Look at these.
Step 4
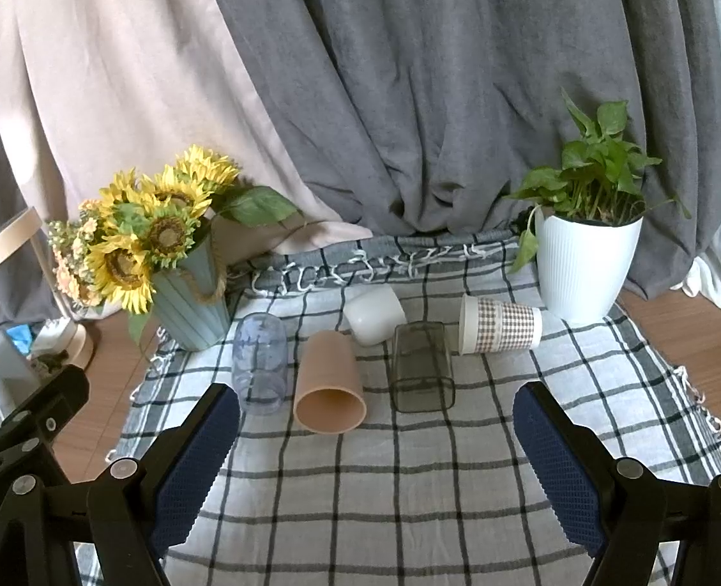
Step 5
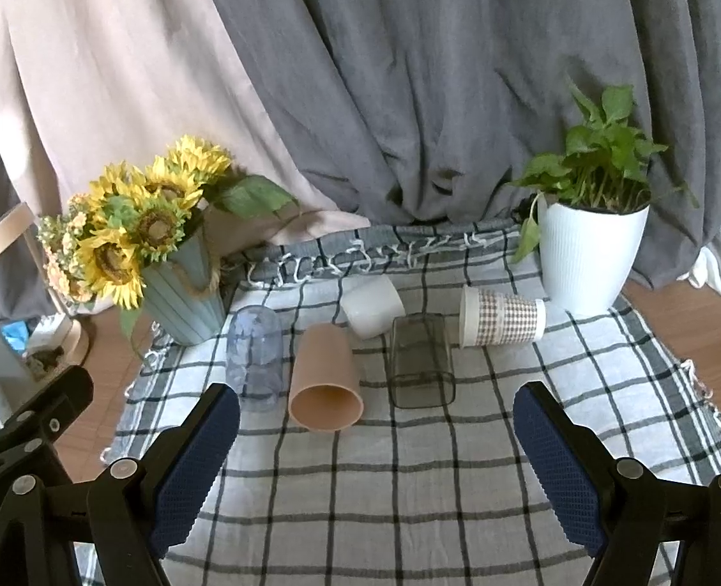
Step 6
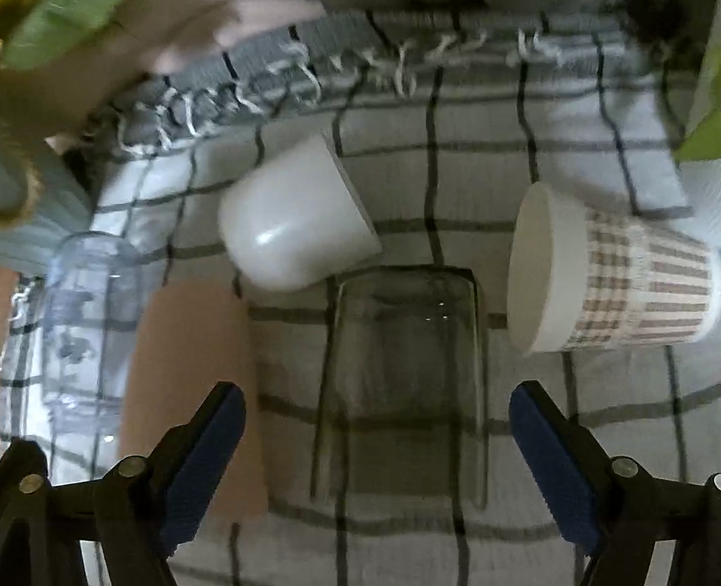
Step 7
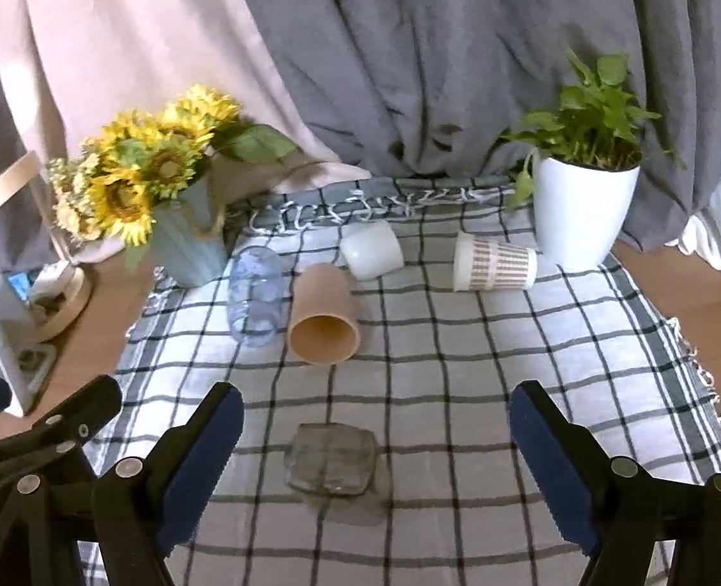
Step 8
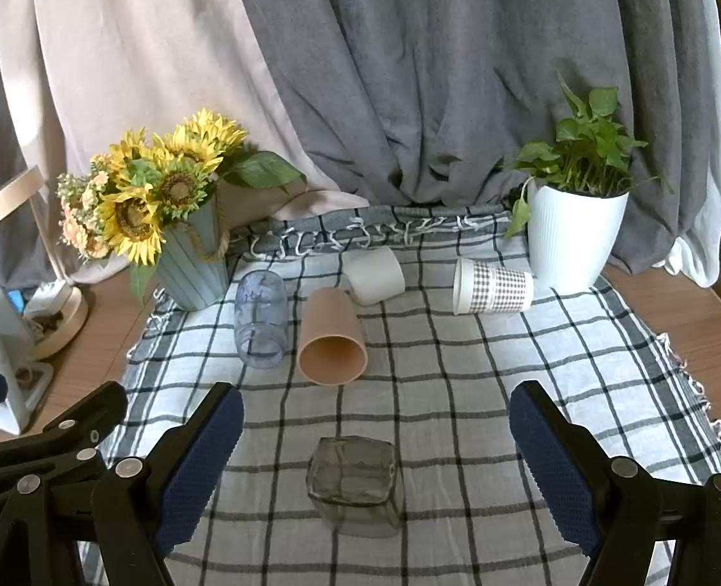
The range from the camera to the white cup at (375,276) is 49.3 centimeters.
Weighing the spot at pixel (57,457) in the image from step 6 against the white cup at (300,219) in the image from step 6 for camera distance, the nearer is the white cup at (300,219) in the image from step 6.
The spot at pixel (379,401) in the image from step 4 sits 42.7 centimeters from the camera.
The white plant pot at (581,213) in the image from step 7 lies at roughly 39.6 centimeters from the camera.
